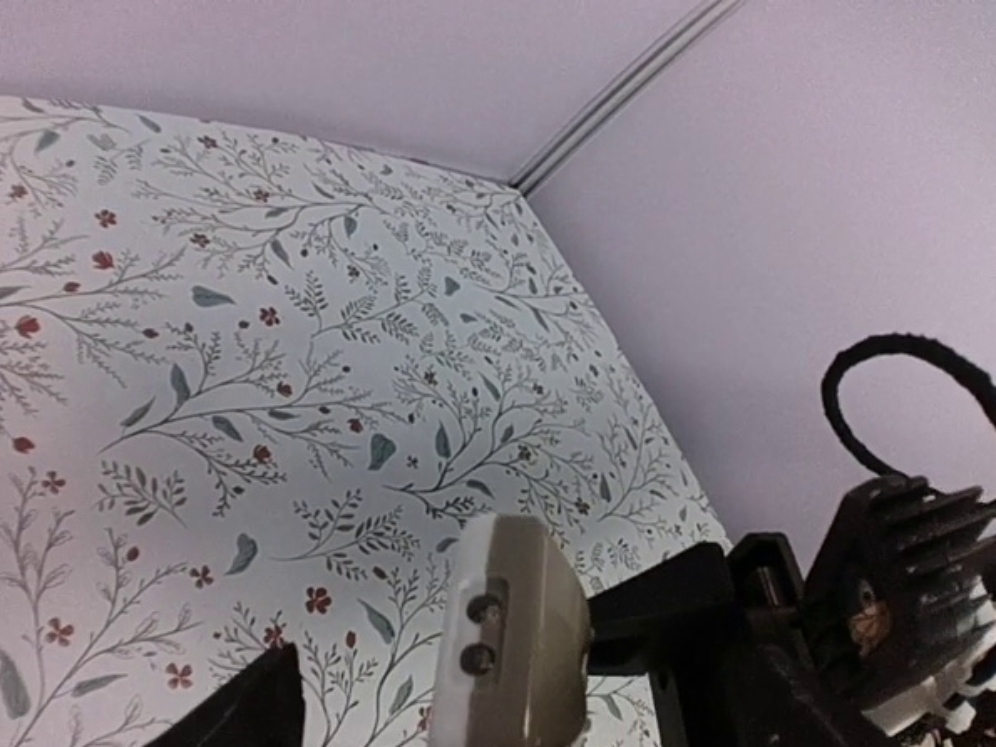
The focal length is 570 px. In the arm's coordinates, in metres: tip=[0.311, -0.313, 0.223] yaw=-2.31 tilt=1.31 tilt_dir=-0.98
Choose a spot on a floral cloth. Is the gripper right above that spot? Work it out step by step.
Floral cloth: pixel (283, 355)
Going straight down, the gripper lands at: (213, 741)
Offset right in the image: about -0.027 m, ignoring height (the point only appears right of the landing spot because of the viewpoint)
Offset up in the image: about 0.248 m
Image right, in the arm's axes = (cos(yaw), sin(yaw)) = (cos(-2.31), sin(-2.31)) = (-0.674, -0.739)
Image up, in the arm's axes = (-sin(yaw), cos(yaw)) = (0.739, -0.674)
Move = offset right * image right + offset up * image up = -0.027 * (-0.674, -0.739) + 0.248 * (0.739, -0.674) = (0.201, -0.147) m
Goal = tip + move = (0.311, -0.313) + (0.201, -0.147) = (0.512, -0.460) m
Length of the move = sqrt(0.201^2 + (-0.147)^2) = 0.249 m
Lined up (within 0.02 m)? 0.249 >= 0.02, so no
